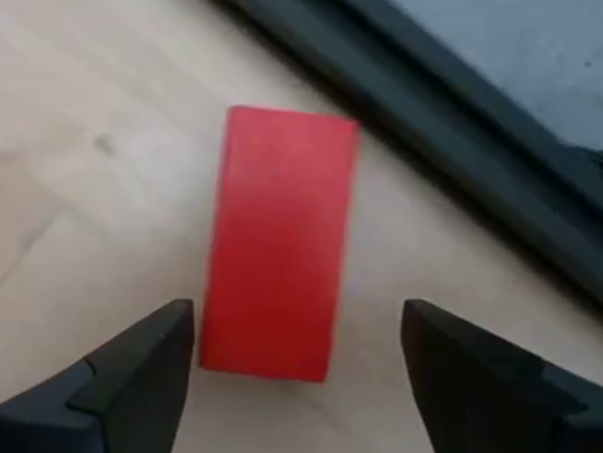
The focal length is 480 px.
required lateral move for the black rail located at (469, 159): right
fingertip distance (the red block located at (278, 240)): 19 millimetres
